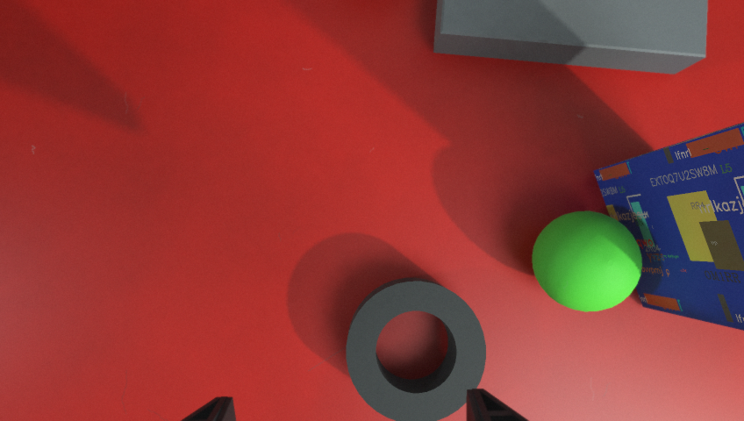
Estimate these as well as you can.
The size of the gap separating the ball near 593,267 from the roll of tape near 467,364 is 0.029 metres.
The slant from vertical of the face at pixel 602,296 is 50 deg.
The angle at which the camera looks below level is 86 deg.
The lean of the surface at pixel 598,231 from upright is 54 deg.
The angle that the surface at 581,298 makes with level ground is 52 deg.
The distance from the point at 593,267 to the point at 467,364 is 0.060 metres.
